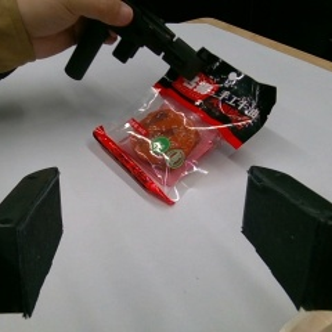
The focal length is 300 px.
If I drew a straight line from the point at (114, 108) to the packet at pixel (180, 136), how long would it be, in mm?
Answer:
112
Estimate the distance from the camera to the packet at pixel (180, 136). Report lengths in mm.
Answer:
298
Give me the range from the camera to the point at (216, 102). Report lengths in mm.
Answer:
302
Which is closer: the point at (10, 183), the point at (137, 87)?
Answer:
point at (10, 183)
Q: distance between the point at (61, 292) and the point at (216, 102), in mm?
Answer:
217
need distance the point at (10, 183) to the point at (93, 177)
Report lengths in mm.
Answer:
79
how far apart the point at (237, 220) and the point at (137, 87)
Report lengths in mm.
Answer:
239
